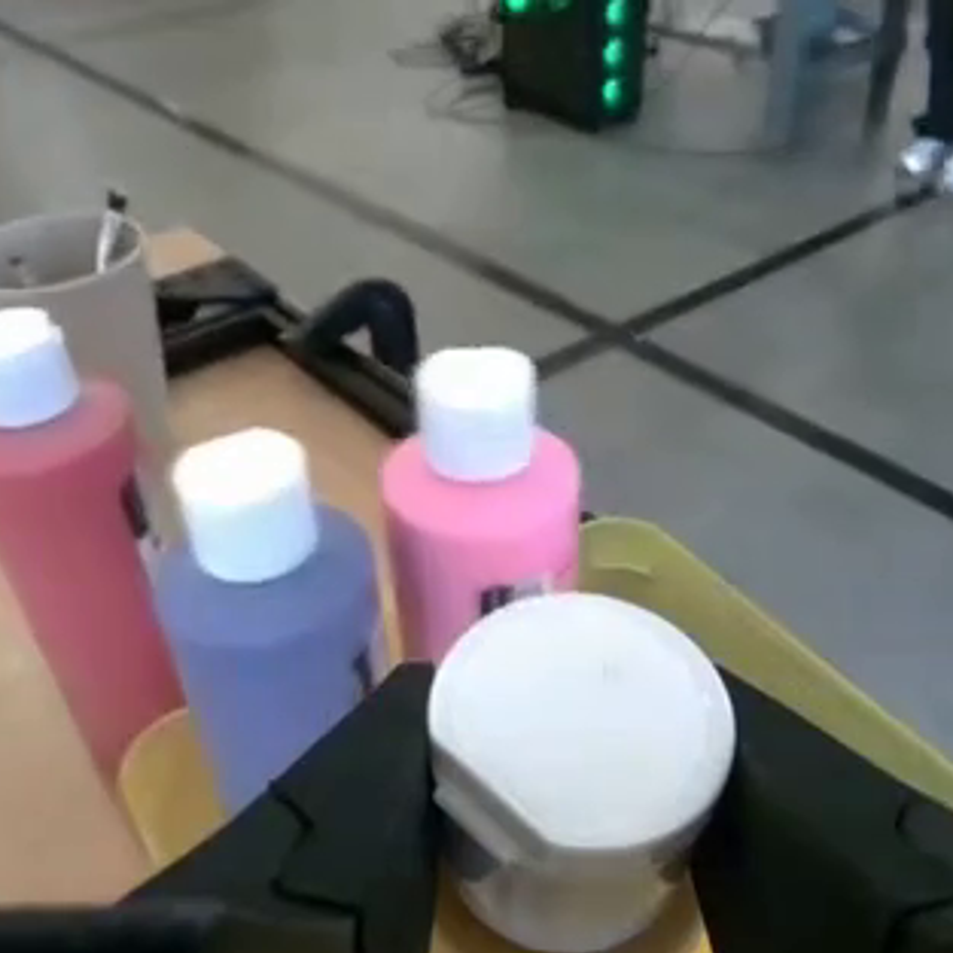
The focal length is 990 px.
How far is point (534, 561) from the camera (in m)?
0.236
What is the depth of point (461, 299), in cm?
240.2
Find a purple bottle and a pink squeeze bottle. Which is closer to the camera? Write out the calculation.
Purple bottle: pixel (269, 592), depth ≈ 20.9 cm
Pink squeeze bottle: pixel (485, 473), depth ≈ 23.0 cm
Depths: 20.9 < 23.0
Closer to the camera: purple bottle
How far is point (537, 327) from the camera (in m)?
2.277
